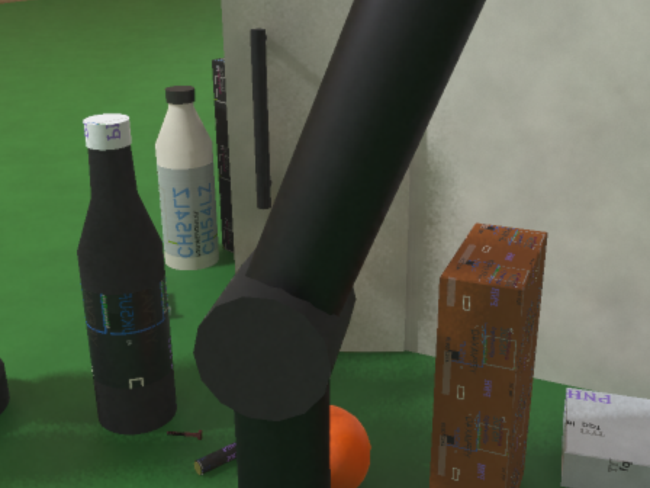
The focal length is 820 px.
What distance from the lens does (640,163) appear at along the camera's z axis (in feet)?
1.918

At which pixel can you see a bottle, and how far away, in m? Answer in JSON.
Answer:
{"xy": [186, 185], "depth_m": 0.840}

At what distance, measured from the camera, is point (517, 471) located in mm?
526

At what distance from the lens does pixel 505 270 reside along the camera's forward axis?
1.470 ft

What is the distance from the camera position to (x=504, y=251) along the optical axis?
0.472m

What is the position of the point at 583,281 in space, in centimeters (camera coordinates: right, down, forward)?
(19.6, 2.8, 63.2)

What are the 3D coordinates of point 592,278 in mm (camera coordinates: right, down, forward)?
(202, 26, 629)

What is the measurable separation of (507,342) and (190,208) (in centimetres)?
48.1

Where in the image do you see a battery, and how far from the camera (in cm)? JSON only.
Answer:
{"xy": [215, 459], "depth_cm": 56.7}

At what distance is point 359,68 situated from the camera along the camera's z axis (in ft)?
1.098

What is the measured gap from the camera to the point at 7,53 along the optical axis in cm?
217.6

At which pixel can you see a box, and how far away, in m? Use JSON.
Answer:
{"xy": [483, 384], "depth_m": 0.456}

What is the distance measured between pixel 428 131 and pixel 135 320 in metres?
0.263

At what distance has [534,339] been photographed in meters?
0.513

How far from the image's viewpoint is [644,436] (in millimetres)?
559
